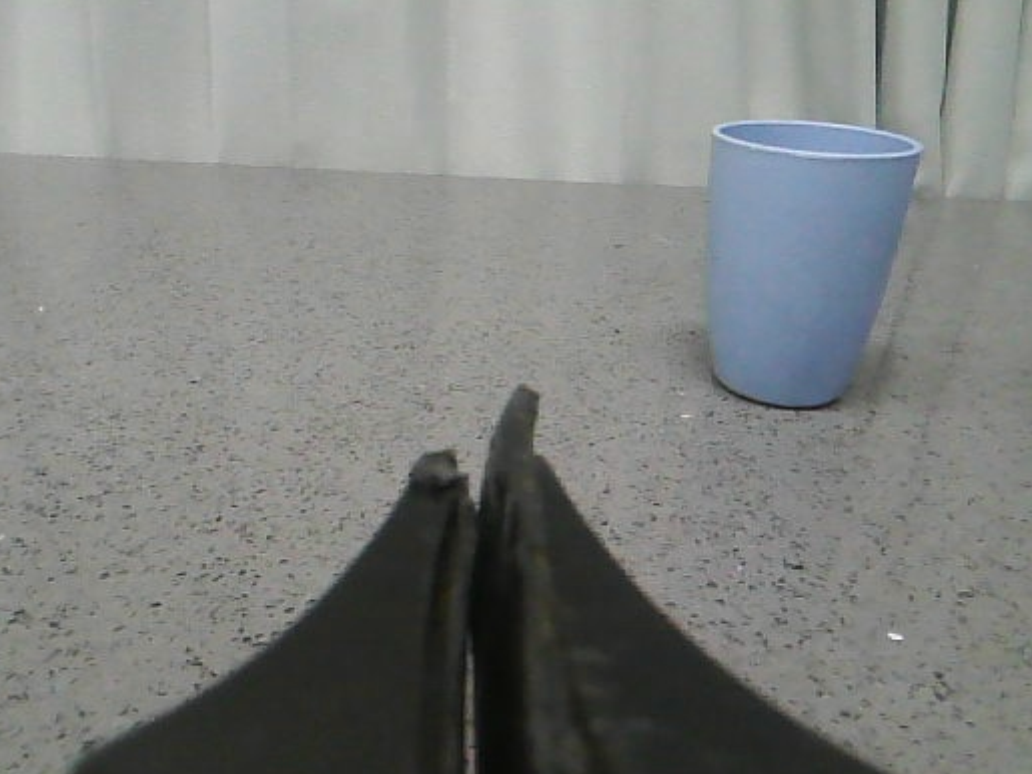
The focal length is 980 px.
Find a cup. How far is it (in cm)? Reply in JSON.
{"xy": [808, 195], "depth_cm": 35.7}
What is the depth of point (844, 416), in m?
0.395
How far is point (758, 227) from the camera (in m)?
0.371
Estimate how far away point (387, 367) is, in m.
0.420
